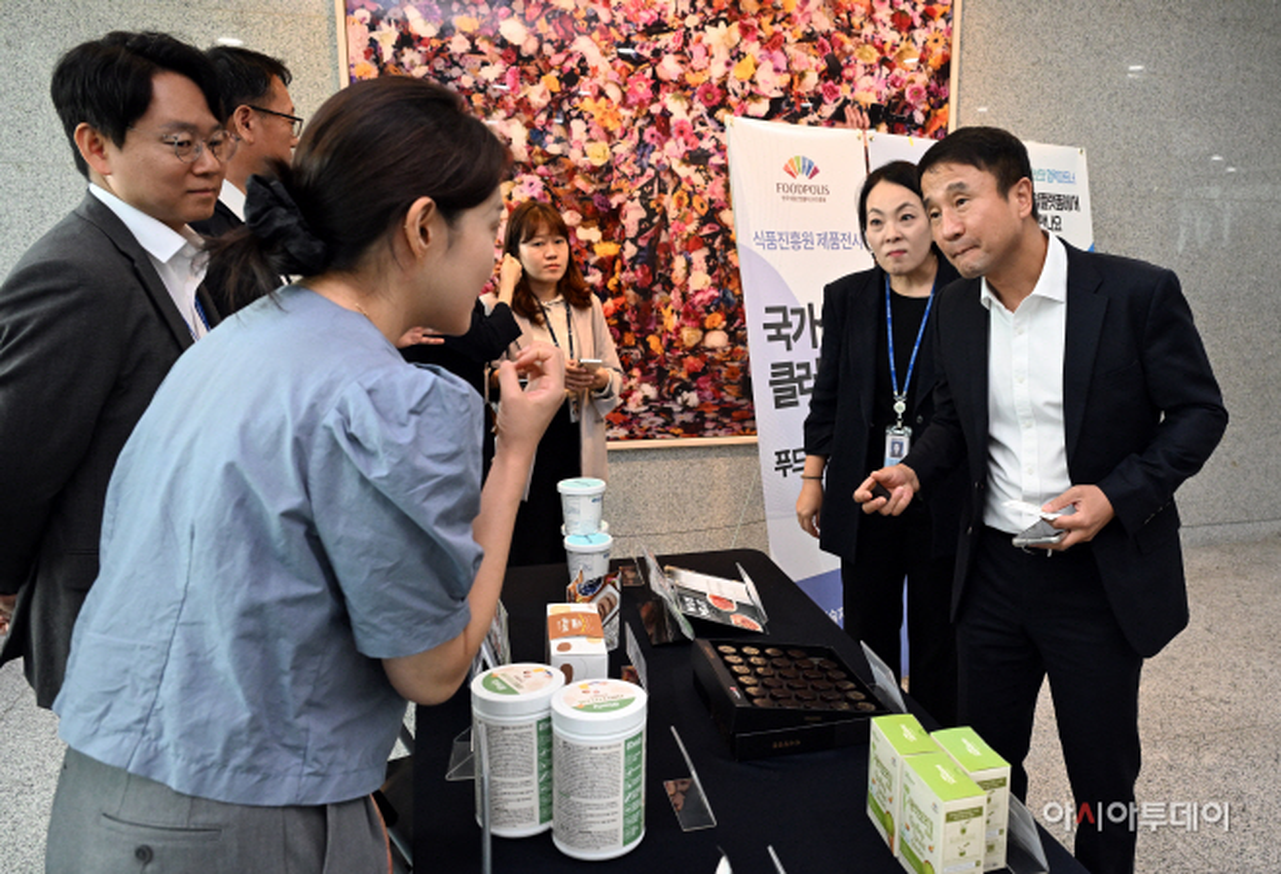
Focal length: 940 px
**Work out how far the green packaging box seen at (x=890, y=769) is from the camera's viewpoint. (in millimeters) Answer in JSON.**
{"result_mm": 1038}

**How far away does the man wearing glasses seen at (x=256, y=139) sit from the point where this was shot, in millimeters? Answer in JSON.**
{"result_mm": 2082}

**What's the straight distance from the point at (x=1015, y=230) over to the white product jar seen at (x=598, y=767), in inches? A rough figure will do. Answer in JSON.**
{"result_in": 48}

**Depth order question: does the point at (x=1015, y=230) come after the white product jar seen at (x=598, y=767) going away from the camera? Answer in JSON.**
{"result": true}

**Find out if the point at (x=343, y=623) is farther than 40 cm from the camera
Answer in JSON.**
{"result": true}

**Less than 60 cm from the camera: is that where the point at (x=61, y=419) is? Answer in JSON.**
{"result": false}

